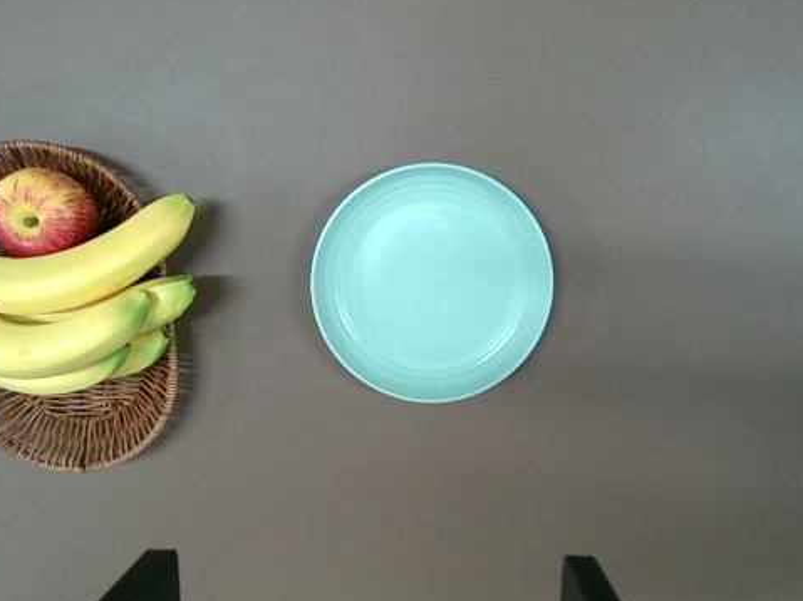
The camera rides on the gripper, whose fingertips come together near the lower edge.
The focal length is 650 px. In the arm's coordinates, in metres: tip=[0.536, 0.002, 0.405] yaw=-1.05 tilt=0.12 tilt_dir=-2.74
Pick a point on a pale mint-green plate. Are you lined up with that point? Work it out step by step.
Pale mint-green plate: at (431, 272)
Where the gripper would land: (407, 320)
Offset right in the image ≈ 0.021 m
Offset up in the image ≈ 0.041 m
Image right, in the arm's axes = (cos(yaw), sin(yaw)) = (cos(-1.05), sin(-1.05)) = (0.498, -0.867)
Image up, in the arm's axes = (-sin(yaw), cos(yaw)) = (0.867, 0.498)
Move = offset right × image right + offset up × image up = 0.021 × (0.498, -0.867) + 0.041 × (0.867, 0.498) = (0.046, 0.002) m
New position = tip + move = (0.536, 0.002) + (0.046, 0.002) = (0.582, 0.004) m
Distance to move = √(0.046² + 0.002²) = 0.046 m
Lined up (within 0.02 m)? 0.046 ≥ 0.02, so no
